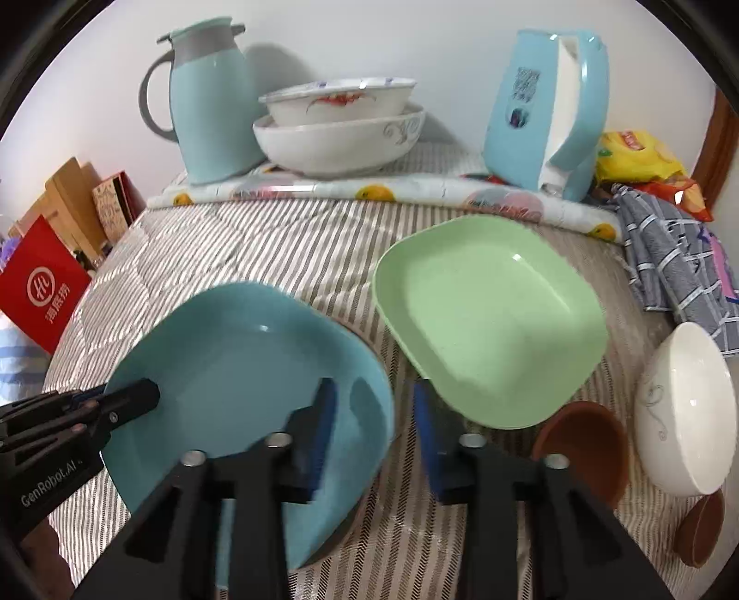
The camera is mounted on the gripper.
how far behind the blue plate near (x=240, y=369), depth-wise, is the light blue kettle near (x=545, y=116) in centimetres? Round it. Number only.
4
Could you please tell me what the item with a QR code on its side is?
A light blue pitcher or kettle.
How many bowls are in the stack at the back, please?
Two bowls.
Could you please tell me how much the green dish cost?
Sorry, the photo can't show that.
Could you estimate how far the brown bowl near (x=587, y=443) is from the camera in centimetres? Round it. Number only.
11
